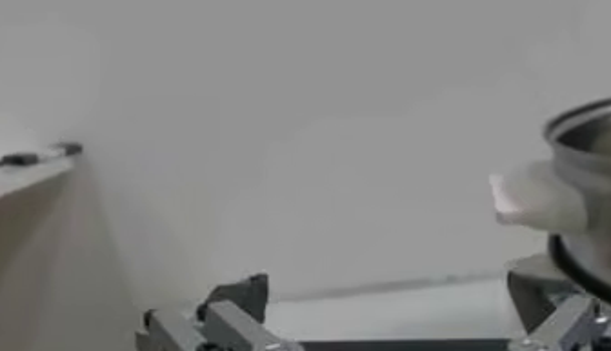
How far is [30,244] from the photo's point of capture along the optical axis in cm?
76.3

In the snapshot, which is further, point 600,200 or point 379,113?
point 379,113

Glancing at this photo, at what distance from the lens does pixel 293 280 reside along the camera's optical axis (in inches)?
28.29

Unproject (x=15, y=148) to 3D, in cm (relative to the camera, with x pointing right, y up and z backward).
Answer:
(-34.5, 3.4, -74.5)

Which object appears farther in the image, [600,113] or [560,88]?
[560,88]

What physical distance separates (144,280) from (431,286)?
0.345 metres

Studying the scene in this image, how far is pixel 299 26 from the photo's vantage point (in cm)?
65.5

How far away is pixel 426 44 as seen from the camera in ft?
2.083

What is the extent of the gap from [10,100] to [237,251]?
0.322 metres

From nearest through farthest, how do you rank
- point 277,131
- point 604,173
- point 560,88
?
1. point 604,173
2. point 560,88
3. point 277,131

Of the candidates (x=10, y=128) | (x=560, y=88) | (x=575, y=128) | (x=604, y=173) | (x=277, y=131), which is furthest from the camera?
(x=10, y=128)

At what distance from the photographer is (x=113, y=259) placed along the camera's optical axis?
0.750m

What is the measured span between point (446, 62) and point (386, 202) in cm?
17.1

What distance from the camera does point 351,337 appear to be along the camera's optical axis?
60.4cm

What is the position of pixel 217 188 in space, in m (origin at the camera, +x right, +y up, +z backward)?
(-0.101, -0.014, -0.711)

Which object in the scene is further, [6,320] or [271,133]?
[6,320]

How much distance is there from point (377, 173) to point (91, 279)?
0.373 m

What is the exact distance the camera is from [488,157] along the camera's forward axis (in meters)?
0.650

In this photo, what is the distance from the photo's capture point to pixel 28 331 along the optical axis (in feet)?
2.581

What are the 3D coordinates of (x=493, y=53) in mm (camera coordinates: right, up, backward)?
(204, 131, -624)

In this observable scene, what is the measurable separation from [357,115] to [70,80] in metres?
0.337

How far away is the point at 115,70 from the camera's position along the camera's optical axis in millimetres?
702

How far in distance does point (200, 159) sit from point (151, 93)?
0.306ft
